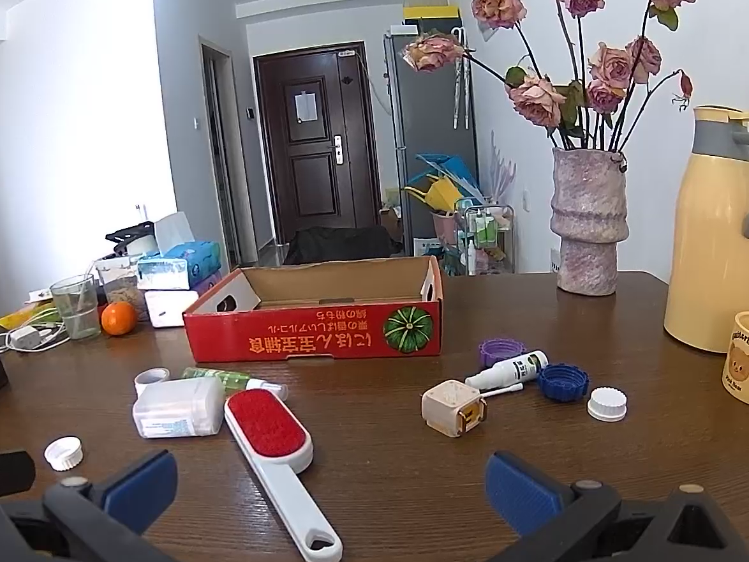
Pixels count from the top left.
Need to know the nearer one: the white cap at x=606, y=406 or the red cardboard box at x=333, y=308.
white cap

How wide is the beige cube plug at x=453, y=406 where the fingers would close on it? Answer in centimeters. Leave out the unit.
6

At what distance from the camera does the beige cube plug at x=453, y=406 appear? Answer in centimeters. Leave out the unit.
40

